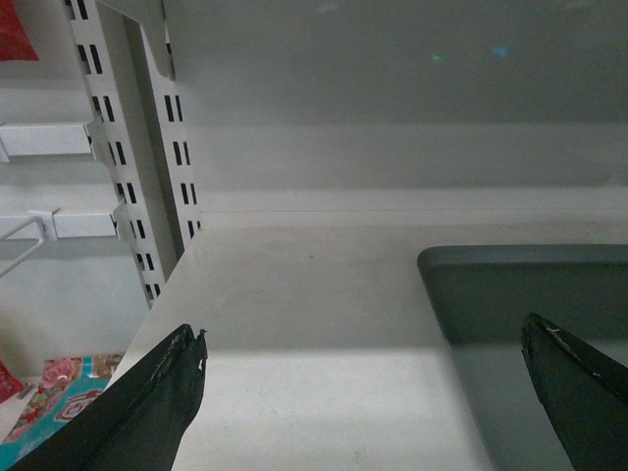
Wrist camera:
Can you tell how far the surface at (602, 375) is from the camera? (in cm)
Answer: Estimated at 7.5 cm.
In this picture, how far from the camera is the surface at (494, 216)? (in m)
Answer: Looks like 0.476 m.
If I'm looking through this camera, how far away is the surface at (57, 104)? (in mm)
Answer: Roughly 404 mm.
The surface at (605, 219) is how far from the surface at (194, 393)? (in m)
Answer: My estimate is 0.543 m.
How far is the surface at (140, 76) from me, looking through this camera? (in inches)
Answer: 16.2 in, roughly.
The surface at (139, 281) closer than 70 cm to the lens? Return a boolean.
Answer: true
